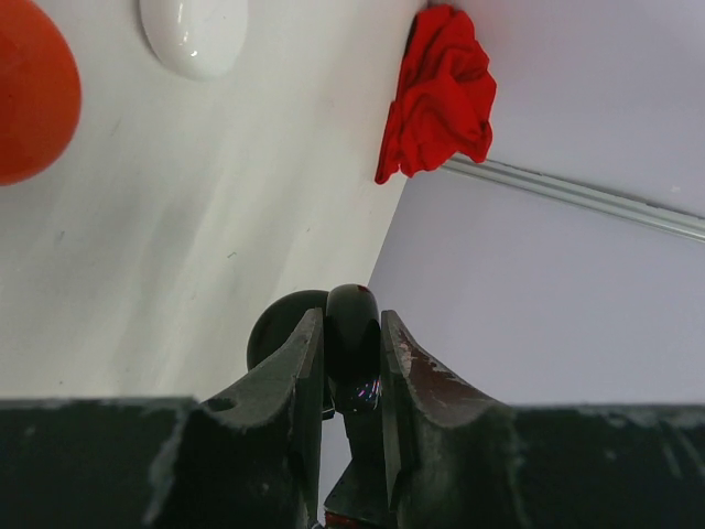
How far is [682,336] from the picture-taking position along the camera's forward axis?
28.35 inches

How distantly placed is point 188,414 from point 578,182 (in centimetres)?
87.8

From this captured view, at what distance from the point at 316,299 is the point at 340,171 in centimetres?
27.2

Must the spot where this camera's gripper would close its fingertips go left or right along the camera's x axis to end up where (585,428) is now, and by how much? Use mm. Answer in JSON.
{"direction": "right", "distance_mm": 20}

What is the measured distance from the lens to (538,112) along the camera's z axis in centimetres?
65.0

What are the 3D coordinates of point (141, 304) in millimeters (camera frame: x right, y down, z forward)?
(-102, 19, 199)

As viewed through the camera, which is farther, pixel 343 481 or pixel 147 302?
pixel 343 481

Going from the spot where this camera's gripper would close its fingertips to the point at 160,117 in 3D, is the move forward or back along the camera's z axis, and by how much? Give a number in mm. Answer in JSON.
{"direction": "forward", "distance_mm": 24}

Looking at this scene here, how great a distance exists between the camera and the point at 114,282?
0.585 feet

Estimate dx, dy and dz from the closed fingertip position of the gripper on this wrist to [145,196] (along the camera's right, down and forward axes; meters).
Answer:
(-0.088, -0.047, 0.031)

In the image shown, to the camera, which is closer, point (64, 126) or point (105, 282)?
point (64, 126)

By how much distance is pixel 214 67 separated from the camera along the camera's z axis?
16.8 cm

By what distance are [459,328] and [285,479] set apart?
754 mm

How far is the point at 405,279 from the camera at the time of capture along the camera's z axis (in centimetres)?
81.6

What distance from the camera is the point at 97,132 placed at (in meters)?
0.148

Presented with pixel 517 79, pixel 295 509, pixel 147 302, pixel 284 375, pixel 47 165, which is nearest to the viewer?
pixel 295 509

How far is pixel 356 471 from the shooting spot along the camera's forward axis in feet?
0.808

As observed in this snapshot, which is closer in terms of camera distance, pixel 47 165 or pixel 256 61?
pixel 47 165

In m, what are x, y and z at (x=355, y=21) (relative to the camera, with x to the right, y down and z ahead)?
(-0.003, -0.187, 0.330)

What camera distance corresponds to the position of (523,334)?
76.2cm

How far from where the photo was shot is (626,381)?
71.9cm

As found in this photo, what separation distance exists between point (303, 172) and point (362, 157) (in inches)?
6.23

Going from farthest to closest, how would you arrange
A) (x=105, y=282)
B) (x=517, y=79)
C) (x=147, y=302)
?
(x=517, y=79) → (x=147, y=302) → (x=105, y=282)

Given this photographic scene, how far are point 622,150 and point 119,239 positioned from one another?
0.716 m

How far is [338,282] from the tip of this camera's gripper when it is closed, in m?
0.408

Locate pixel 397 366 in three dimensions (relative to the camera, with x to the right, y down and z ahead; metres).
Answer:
(0.008, 0.023, 0.095)

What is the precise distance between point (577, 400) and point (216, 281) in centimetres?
69.0
